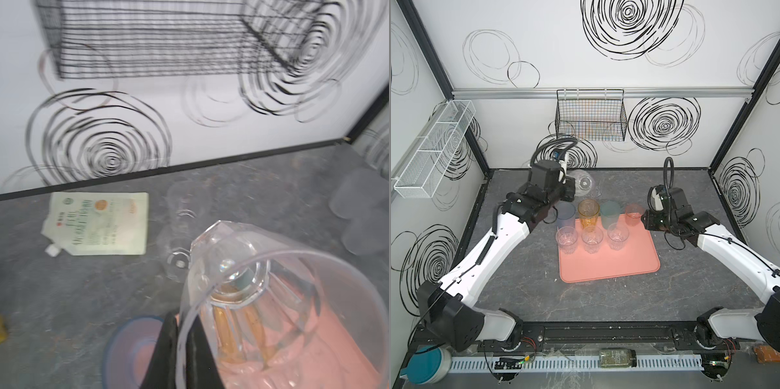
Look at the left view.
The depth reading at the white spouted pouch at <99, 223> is 0.441 meters.
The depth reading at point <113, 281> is 0.394 meters.
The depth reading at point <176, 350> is 0.071 meters.
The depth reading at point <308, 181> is 0.603 meters.
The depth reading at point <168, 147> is 0.562 meters.
